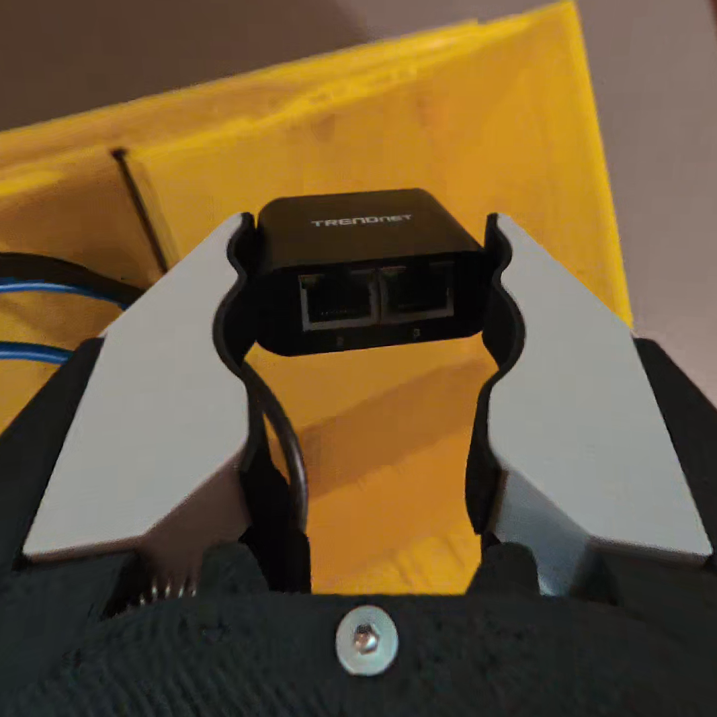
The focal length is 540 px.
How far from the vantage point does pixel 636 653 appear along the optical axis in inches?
2.13

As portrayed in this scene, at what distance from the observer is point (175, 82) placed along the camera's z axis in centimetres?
21.3

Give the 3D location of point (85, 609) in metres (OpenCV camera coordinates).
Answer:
(-0.028, 0.024, 0.062)

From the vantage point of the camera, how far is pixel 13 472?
75mm

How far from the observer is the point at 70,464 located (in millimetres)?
76

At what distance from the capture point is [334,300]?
0.376ft

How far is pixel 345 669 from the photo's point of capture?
5.5 cm

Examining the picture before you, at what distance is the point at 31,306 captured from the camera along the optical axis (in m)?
0.23

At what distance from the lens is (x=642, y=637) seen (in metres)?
0.06

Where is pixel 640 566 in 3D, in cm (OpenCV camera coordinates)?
(3.1, 2.2, 6.4)

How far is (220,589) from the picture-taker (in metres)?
0.06
